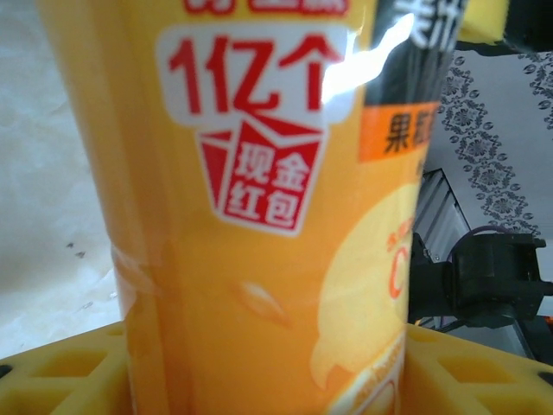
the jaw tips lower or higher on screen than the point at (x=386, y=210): lower
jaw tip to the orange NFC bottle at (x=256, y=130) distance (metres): 0.064
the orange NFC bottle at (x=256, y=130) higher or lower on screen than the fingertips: higher
